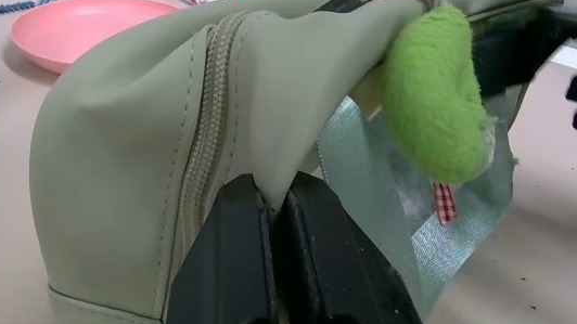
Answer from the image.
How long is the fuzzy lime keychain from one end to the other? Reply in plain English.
Roughly 4.1 cm.
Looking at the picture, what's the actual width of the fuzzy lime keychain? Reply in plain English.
I'd put it at 2.4 cm.
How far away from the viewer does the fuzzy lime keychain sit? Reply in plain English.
About 9.7 cm.
